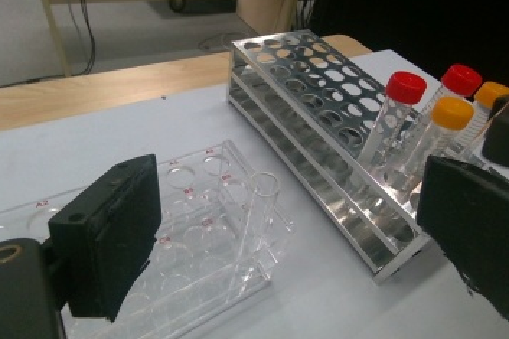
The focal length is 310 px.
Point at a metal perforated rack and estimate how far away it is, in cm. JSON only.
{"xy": [309, 98], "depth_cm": 26.5}
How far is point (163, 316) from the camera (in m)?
0.185
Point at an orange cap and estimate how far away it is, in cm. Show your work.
Location: (453, 110)
Endpoints: (435, 104), (467, 120)
Span in pixels = √((467 - 435)² + (120 - 104)²) = 36 px
Actual span ≈ 1.9 cm
Depth = focal length × actual span / span in pixels = 310 × 1.9 / 36 = 16.4 cm
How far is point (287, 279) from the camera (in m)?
0.229
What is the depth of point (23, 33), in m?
1.667
